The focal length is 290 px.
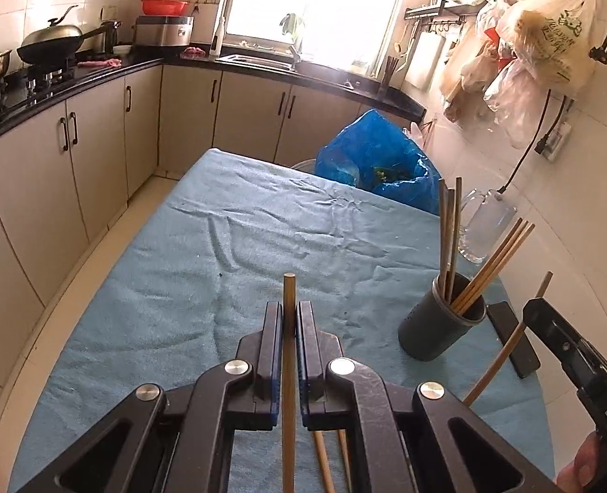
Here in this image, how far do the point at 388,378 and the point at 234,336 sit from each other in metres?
0.191

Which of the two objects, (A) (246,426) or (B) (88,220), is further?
(B) (88,220)

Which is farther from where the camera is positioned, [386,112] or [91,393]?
[386,112]

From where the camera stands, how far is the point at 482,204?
0.529 metres

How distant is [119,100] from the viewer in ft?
3.132

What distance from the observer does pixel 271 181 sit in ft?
1.858

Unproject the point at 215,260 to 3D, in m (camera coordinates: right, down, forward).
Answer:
(-0.118, 0.019, 0.378)

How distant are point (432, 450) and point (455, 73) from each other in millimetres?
1245

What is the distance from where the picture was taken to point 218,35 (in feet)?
4.448

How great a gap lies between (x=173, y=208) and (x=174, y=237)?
0.070 metres

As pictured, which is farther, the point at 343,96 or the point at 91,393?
the point at 343,96

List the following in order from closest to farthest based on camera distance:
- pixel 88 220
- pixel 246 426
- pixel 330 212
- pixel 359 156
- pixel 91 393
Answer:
1. pixel 246 426
2. pixel 91 393
3. pixel 330 212
4. pixel 359 156
5. pixel 88 220

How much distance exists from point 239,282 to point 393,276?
0.248 meters

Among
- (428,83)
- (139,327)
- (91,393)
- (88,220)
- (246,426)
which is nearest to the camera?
(246,426)

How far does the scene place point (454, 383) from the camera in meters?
0.328

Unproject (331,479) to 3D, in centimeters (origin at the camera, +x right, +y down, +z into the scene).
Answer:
(3.0, 22.4, 20.9)

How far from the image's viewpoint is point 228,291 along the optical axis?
34.6cm

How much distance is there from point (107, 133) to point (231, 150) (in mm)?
733

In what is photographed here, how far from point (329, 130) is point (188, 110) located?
795 millimetres

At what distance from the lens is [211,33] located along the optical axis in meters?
1.506

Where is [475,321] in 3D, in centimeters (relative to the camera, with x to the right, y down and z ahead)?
(20.0, 8.9, 28.5)

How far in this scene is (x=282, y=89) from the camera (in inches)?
52.03

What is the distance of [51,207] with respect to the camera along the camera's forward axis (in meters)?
0.736
